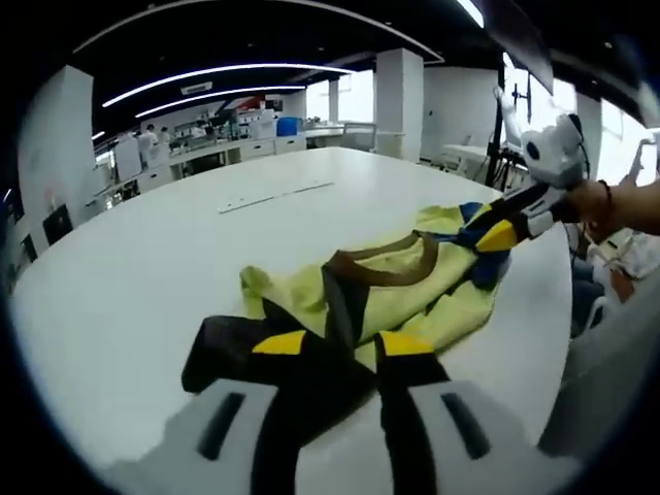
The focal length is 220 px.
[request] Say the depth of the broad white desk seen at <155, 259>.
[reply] About 10.4 in.
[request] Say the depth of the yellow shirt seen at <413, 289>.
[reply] About 8.0 in.
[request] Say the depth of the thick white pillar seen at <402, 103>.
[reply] About 140.8 in.
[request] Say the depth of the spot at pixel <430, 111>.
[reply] About 166.7 in.
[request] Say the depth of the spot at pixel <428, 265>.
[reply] About 9.1 in.
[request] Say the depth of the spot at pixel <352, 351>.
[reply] About 6.2 in.
